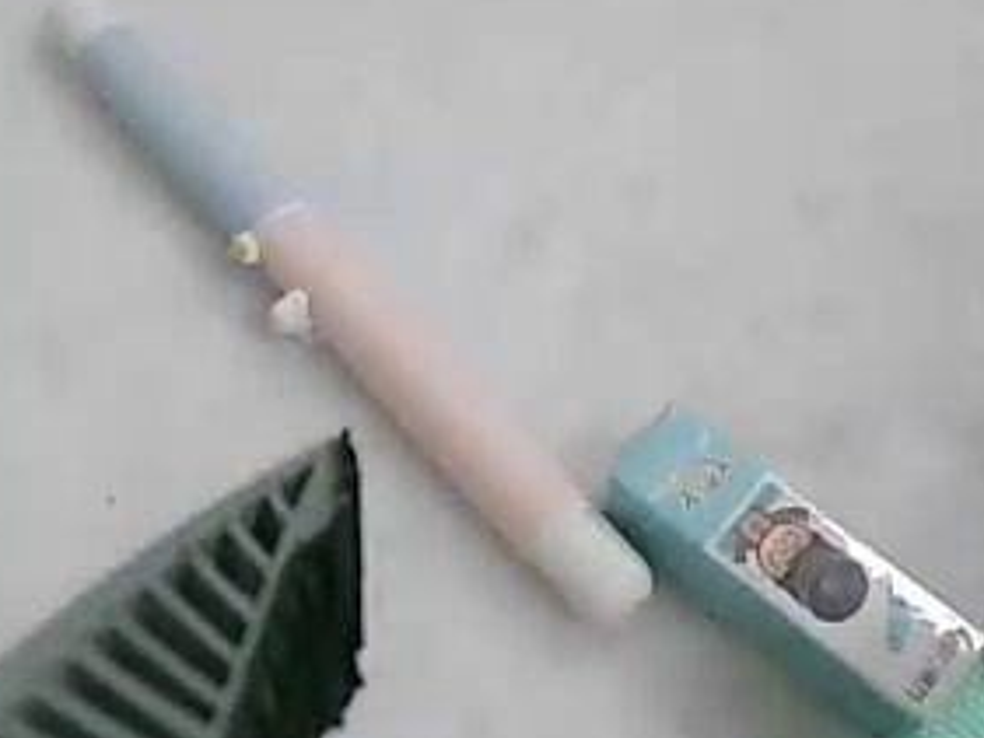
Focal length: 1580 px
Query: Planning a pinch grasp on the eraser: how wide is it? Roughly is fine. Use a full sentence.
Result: The real width of the eraser is roughly 2 cm.
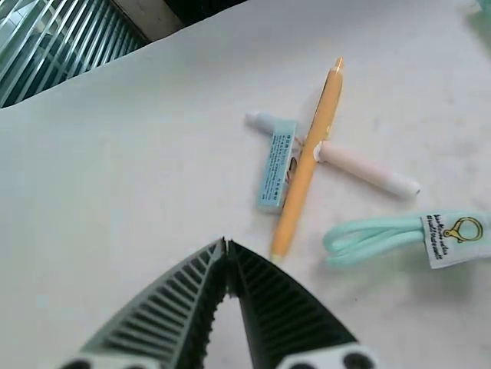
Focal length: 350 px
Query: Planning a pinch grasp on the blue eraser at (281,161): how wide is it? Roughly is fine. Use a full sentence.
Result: The real width of the blue eraser at (281,161) is roughly 2 cm.
